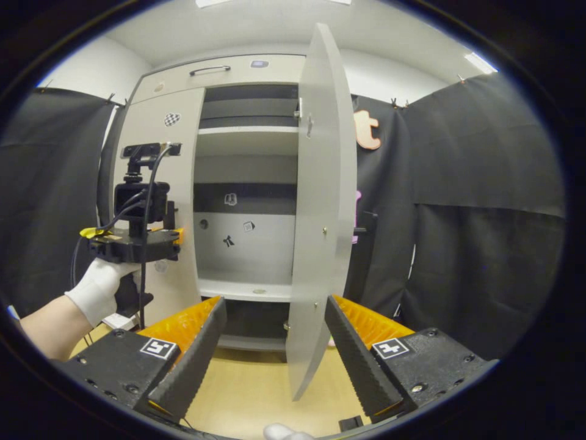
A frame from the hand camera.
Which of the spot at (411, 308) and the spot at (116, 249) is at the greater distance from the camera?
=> The spot at (411, 308).
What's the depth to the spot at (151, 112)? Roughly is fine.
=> 34 cm.
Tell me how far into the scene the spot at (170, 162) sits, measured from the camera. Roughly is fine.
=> 36 cm.
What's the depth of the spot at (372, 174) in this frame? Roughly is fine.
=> 96 cm.
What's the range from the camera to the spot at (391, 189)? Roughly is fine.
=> 98 cm.
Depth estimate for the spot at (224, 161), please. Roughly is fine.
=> 62 cm.
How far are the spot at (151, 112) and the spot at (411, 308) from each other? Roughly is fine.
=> 155 cm.
